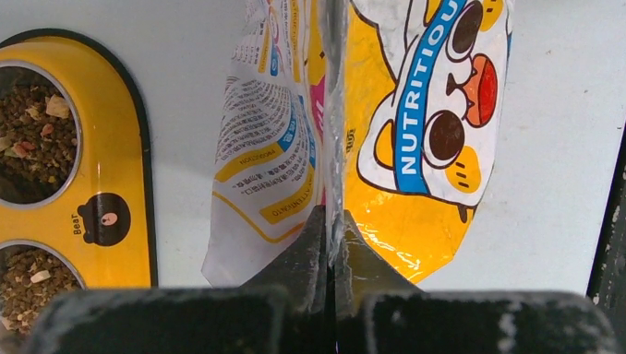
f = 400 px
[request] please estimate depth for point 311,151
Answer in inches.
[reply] About 7.3 in
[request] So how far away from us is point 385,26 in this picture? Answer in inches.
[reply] About 5.2 in
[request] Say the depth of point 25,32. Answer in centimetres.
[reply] About 42.0 cm
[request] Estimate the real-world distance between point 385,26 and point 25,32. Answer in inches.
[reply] About 17.3 in
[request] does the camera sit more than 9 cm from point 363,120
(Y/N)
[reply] Y
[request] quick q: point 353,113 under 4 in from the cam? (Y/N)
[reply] N
